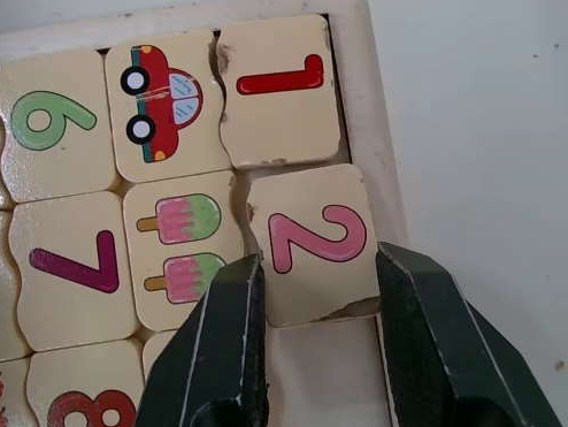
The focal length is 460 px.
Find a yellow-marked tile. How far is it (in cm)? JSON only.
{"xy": [68, 241], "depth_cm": 10.9}
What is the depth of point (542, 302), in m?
0.11
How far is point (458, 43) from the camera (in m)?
0.11
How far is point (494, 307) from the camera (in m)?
0.11
